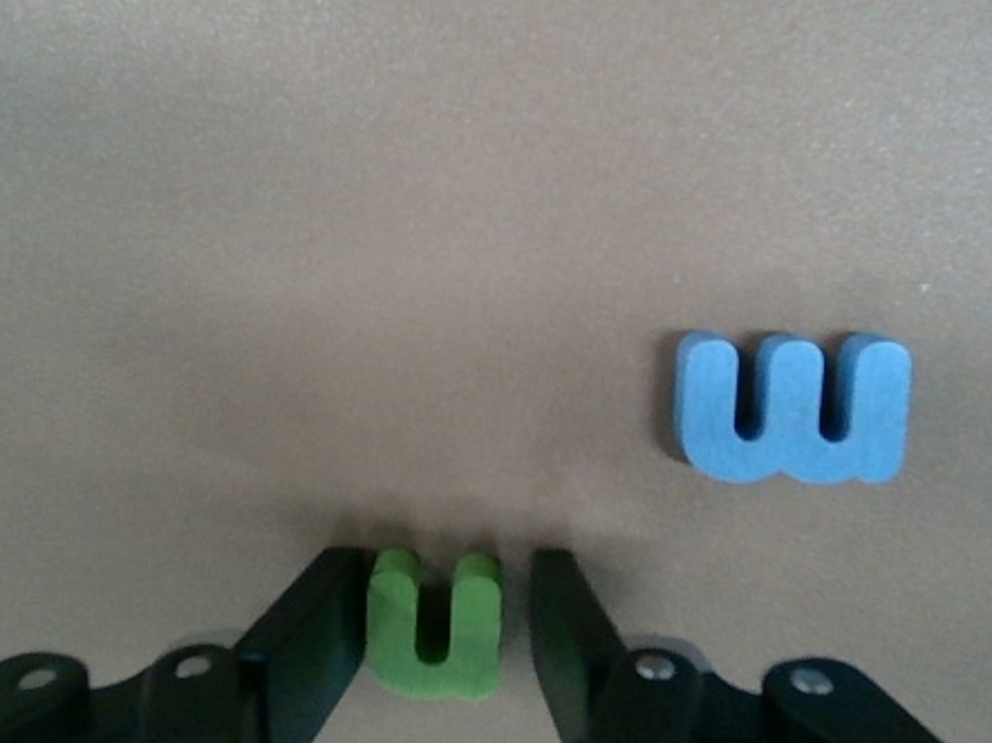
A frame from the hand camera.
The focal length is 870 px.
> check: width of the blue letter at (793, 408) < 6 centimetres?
Yes.
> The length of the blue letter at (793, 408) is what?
3.7 centimetres.
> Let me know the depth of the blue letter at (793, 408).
13.9 centimetres.
